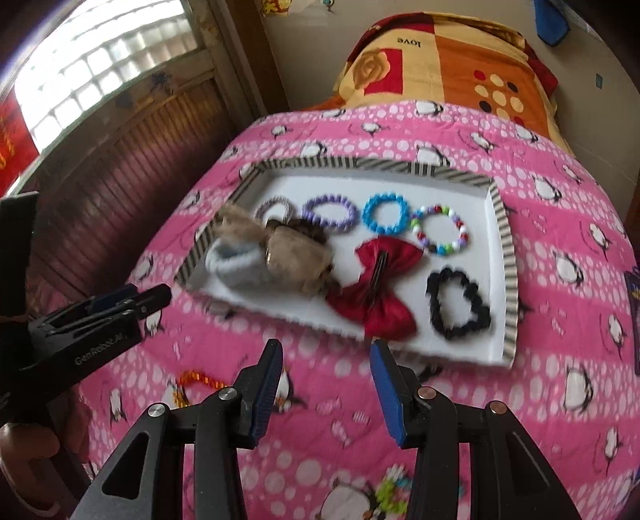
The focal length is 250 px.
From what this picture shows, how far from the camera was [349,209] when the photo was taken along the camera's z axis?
281 mm

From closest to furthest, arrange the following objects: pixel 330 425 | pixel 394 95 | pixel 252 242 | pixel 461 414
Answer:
pixel 461 414 → pixel 330 425 → pixel 252 242 → pixel 394 95

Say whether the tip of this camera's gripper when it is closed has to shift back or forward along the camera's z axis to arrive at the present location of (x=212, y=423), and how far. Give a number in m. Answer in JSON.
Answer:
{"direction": "back", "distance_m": 0.068}

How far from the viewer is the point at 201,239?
0.269 m

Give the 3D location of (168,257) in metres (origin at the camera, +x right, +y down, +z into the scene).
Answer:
(-0.228, -0.039, 0.313)

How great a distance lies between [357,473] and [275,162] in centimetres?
39.1

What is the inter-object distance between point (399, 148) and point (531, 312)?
0.292 meters

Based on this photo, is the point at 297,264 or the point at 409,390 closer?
the point at 409,390

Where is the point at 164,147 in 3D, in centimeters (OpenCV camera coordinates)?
(-36.5, -31.7, 41.9)

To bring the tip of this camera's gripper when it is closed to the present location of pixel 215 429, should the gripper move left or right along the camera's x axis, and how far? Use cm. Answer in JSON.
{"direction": "left", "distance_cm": 3.3}

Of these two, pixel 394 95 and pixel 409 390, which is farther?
pixel 394 95

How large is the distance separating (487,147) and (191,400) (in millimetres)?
529

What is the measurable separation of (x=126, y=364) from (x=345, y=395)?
0.921 ft

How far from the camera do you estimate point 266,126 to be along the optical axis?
455mm

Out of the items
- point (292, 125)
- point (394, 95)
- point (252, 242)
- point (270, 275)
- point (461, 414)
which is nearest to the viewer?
point (461, 414)

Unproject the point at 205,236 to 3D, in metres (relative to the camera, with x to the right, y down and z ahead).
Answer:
(-0.142, -0.058, 0.274)

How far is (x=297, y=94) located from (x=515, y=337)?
889 millimetres

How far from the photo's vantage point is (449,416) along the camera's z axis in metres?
0.062

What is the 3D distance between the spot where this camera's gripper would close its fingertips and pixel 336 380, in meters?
0.076

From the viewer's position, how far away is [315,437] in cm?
16.9

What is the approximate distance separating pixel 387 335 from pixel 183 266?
22.8cm

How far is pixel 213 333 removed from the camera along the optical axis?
23.8 centimetres

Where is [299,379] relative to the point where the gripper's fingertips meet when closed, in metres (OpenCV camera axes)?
(-0.020, 0.044, 0.068)

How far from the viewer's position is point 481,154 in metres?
0.286

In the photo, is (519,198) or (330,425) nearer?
(330,425)

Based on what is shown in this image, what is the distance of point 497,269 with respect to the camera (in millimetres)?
200

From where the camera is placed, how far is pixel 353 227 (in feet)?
0.887
